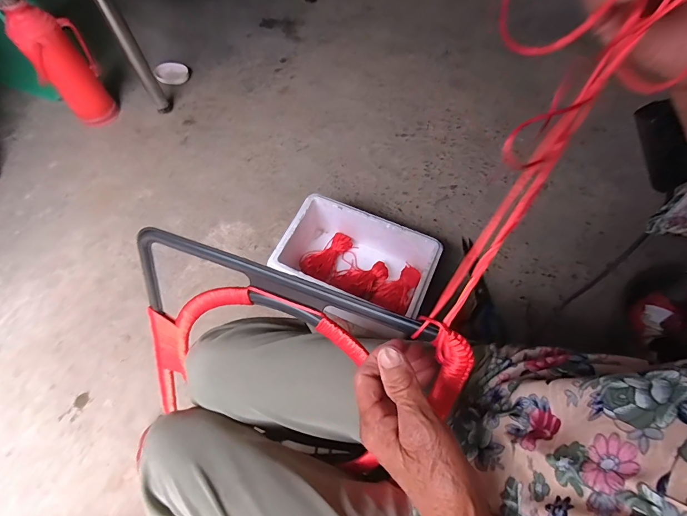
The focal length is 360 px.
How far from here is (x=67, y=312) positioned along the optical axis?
0.884 meters

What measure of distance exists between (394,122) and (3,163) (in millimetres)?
1307

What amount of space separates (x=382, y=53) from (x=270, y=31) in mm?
507

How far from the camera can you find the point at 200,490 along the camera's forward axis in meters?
0.318

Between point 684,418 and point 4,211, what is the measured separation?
1.452 m

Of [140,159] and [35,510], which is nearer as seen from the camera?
[35,510]

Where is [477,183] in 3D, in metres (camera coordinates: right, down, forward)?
(0.408, -0.227, 1.081)

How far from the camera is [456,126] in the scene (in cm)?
118.3

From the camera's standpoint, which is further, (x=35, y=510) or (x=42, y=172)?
(x=42, y=172)

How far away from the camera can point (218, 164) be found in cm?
117.7

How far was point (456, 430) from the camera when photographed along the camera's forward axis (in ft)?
1.096

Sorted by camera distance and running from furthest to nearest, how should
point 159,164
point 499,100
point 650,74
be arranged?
point 499,100, point 159,164, point 650,74

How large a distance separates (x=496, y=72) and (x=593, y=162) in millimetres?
478

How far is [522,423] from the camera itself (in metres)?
0.292

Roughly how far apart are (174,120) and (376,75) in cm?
74.6

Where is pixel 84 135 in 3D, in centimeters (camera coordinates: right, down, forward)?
(-86.7, -41.1, 119.1)

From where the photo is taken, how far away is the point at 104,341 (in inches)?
33.39

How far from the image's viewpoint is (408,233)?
818 millimetres

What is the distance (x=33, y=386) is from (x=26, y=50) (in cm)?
90.7

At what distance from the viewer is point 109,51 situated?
1.422 m

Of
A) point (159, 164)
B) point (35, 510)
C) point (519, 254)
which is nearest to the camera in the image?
point (35, 510)

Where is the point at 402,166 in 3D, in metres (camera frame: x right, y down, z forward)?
(0.186, -0.287, 1.114)

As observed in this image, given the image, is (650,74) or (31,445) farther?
(31,445)
